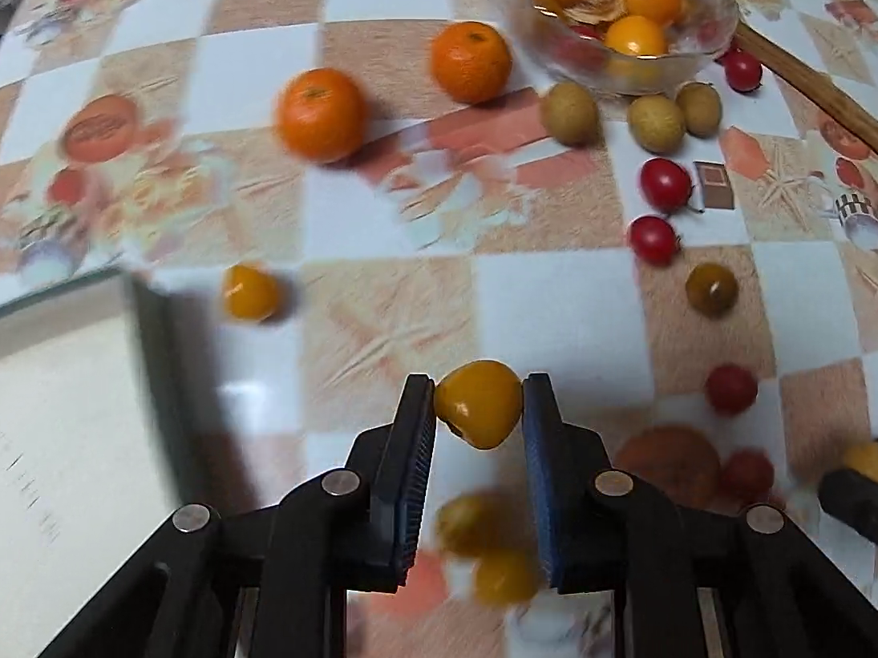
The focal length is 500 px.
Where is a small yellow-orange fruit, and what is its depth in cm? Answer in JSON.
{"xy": [479, 401], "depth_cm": 11.0}
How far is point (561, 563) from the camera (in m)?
0.062
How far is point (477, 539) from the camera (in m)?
0.141
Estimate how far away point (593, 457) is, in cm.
8.4
